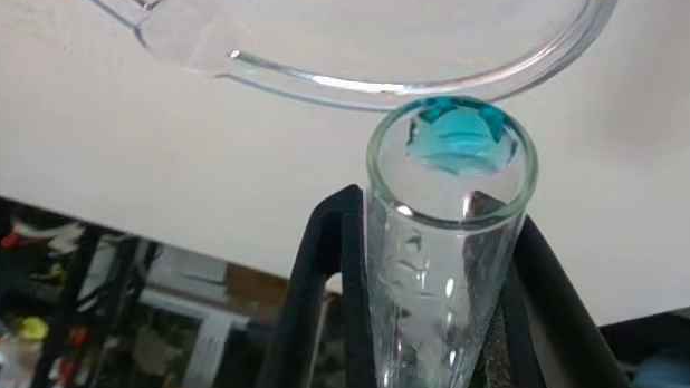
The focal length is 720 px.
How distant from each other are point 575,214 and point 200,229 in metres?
0.26

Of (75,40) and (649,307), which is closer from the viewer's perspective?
(75,40)

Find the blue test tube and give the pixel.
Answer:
[433, 311]

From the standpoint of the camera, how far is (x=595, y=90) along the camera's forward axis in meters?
0.19

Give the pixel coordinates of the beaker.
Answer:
(546, 42)

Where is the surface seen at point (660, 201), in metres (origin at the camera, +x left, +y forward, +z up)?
(-0.107, 0.243, -0.003)

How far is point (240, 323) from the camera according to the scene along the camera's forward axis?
114.02 inches

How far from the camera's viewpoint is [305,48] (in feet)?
0.70

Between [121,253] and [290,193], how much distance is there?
1.99 m

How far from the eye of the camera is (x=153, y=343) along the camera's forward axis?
109.71 inches

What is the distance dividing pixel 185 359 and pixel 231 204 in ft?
8.46

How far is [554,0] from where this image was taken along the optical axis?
16.3 cm

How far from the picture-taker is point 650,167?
22.2 cm

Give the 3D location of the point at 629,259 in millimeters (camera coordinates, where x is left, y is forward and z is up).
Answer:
(-121, 302, -28)

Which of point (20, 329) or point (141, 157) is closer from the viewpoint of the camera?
point (141, 157)

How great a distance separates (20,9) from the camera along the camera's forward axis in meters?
0.24

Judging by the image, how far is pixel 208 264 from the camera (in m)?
2.76

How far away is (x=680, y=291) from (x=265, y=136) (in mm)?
202

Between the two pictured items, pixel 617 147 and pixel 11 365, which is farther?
pixel 11 365
